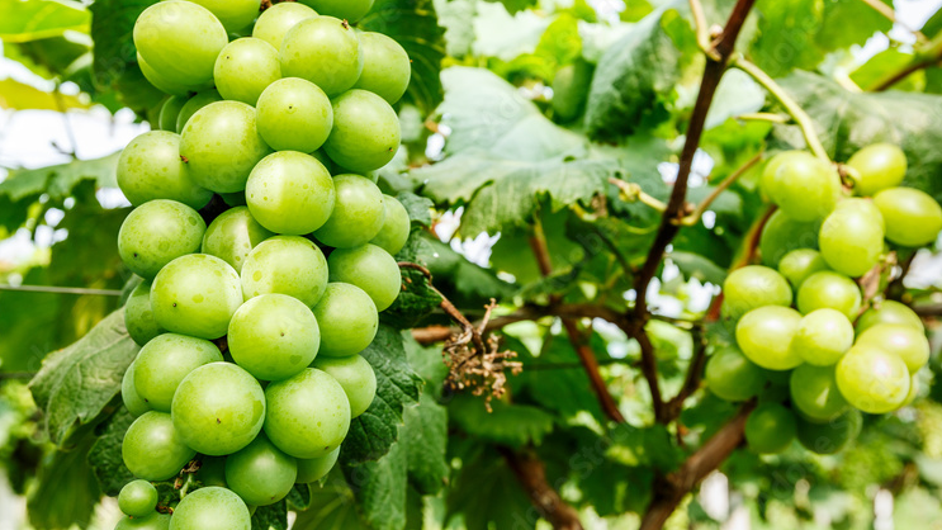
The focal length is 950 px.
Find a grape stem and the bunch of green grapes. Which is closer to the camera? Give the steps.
Grape stem: pixel (784, 103), depth ≈ 38.3 cm
Bunch of green grapes: pixel (254, 239), depth ≈ 24.3 cm
Depths: 24.3 < 38.3
Closer: bunch of green grapes
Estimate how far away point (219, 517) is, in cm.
21.2
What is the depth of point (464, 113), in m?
0.46
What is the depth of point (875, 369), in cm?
34.2
